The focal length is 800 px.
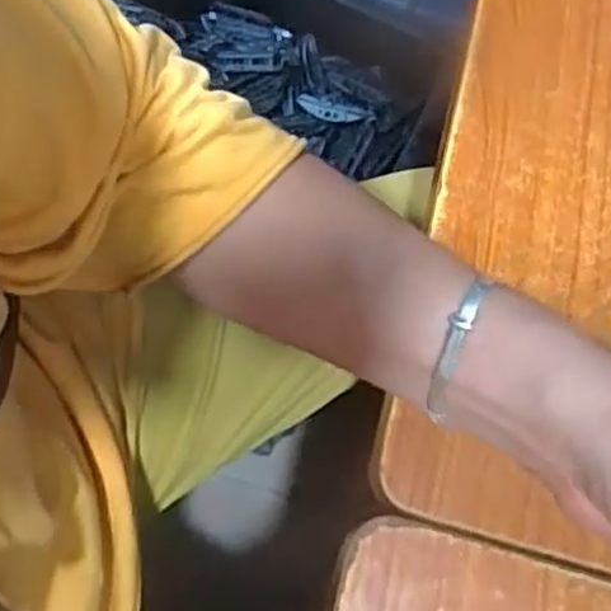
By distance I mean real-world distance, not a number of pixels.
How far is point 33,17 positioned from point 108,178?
74mm

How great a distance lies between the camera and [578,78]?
0.43 meters

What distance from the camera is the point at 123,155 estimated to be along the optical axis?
298 mm

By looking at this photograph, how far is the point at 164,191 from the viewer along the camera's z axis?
303mm

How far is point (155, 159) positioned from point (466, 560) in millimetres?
211

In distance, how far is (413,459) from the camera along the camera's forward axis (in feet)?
1.21

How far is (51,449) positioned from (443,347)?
0.19 meters

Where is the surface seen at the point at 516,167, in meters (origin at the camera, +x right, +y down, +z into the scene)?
(0.110, -0.074, 0.412)

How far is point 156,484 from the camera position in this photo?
0.50 metres

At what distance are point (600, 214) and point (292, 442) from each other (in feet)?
1.95

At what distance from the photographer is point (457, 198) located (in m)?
0.41

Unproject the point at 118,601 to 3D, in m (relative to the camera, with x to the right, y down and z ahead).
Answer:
(-0.091, 0.139, 0.416)

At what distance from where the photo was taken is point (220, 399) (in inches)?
19.98

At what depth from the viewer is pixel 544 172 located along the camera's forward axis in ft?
1.35

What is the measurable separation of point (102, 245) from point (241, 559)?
642 mm

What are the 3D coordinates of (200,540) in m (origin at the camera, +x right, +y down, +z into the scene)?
(-0.115, 0.245, 0.921)

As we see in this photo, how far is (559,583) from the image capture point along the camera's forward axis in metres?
0.36
